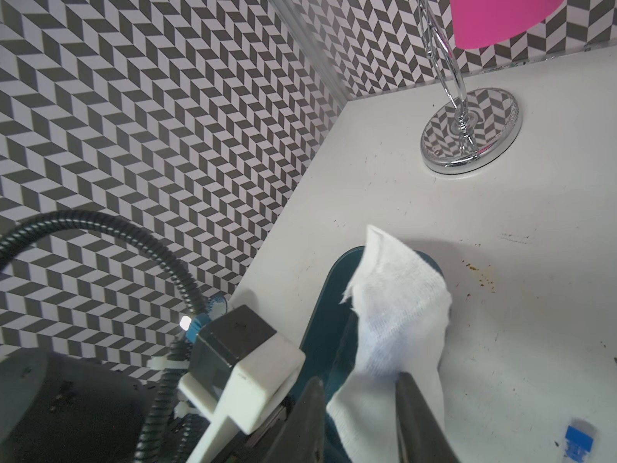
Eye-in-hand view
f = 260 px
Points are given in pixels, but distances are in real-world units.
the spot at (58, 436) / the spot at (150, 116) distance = 50.7 centimetres.
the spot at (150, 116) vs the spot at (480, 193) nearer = The spot at (480, 193).
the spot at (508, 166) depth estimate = 32.1 centimetres.
